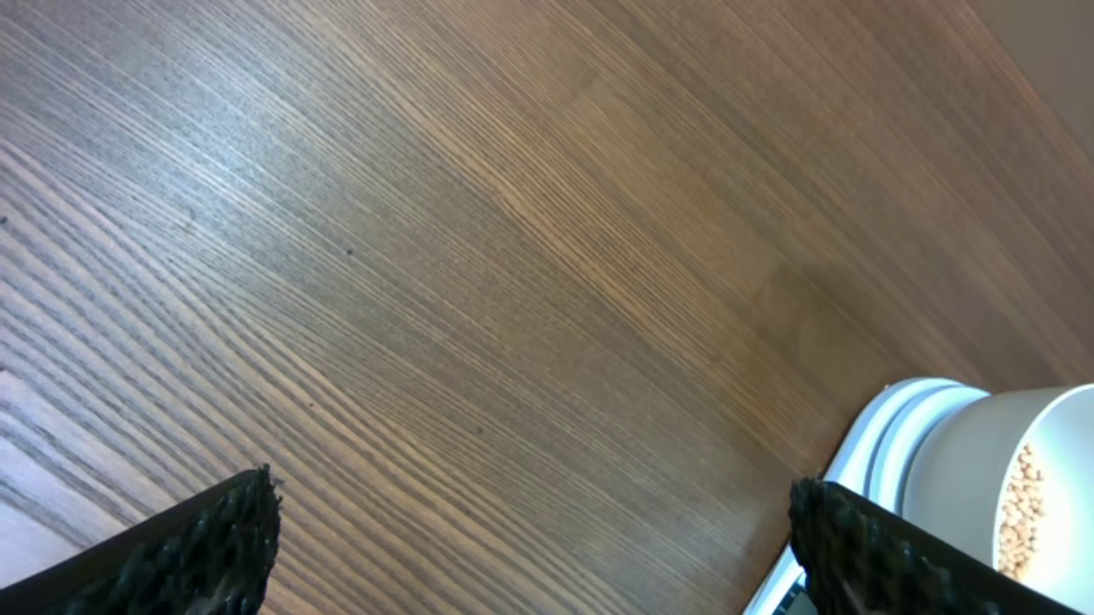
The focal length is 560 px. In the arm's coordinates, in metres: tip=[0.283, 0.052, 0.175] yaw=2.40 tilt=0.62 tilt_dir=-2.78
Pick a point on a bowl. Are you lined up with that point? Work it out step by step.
Bowl: pixel (966, 455)
Going straight down, the gripper lands at: (425, 409)
Offset right in the picture ≈ 0.272 m
Offset up in the picture ≈ -0.022 m
Picture right, in the arm's axes = (cos(yaw), sin(yaw)) = (cos(2.40), sin(2.40)) = (-0.737, 0.675)
Picture up, in the arm's axes = (-sin(yaw), cos(yaw)) = (-0.675, -0.737)
Move = offset right × picture right + offset up × picture up = 0.272 × (-0.737, 0.675) + (-0.022) × (-0.675, -0.737) = (-0.186, 0.200) m
Goal = tip + move = (0.283, 0.052) + (-0.186, 0.200) = (0.097, 0.252) m
Distance to move = √((-0.186)² + 0.200²) = 0.273 m
Lined up (within 0.02 m)? 0.273 ≥ 0.02, so no
